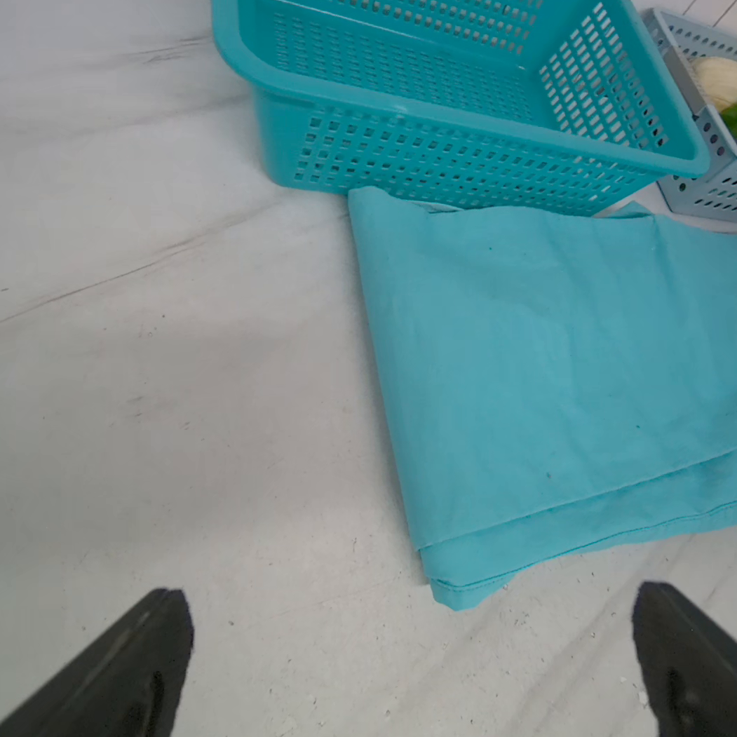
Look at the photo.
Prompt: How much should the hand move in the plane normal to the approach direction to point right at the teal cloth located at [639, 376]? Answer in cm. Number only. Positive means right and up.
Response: [17.8, -9.0]

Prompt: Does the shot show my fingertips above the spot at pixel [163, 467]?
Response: no

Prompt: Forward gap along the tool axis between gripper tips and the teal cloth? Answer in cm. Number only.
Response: 22.6

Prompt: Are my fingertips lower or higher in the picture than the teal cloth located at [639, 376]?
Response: lower

